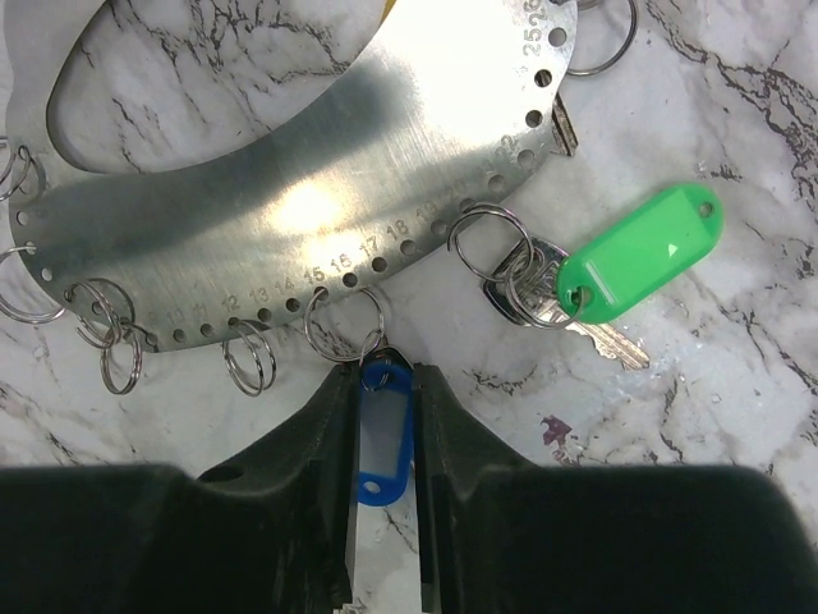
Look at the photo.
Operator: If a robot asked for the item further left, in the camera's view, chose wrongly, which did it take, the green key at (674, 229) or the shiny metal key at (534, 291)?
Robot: the green key
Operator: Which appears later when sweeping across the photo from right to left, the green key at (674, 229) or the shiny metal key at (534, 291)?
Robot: the shiny metal key
